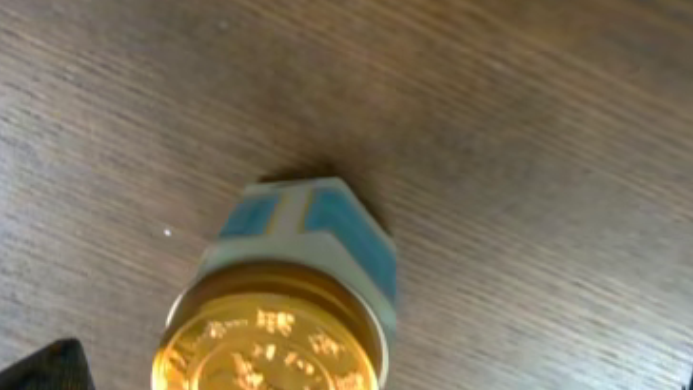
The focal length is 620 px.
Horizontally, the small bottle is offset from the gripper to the left.
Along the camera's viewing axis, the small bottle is 98 millimeters out.
